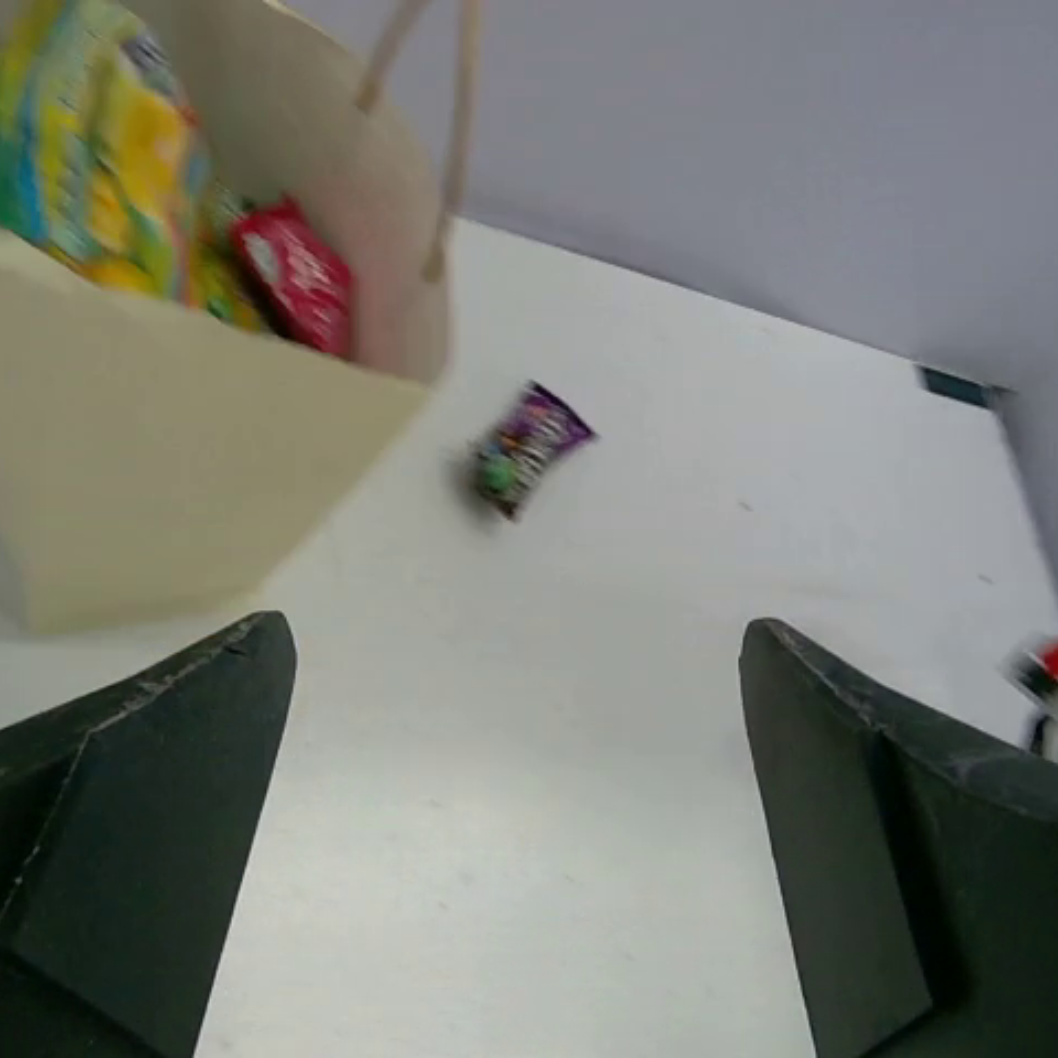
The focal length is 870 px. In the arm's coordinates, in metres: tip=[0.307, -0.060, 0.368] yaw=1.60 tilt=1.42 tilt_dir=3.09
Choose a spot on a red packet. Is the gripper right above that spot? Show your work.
Red packet: pixel (307, 285)
Spot straight below the gripper: (176, 884)
Error right in the image ≈ -0.024 m (measured in the arm's xy plane; from this camera angle, the point appears right of the landing spot)
Error up in the image ≈ 0.202 m
Image right, in the arm's axes = (cos(yaw), sin(yaw)) = (cos(1.60), sin(1.60)) = (-0.029, 1.000)
Image up, in the arm's axes = (-sin(yaw), cos(yaw)) = (-1.000, -0.029)
Move = error right * image right + error up * image up = -0.024 * (-0.029, 1.000) + 0.202 * (-1.000, -0.029) = (-0.201, -0.030) m
Target = tip + move = (0.307, -0.060) + (-0.201, -0.030) = (0.106, -0.090) m
Length of the move = sqrt((-0.201)^2 + (-0.030)^2) = 0.203 m
Lined up (within 0.02 m)? 0.203 >= 0.02, so no
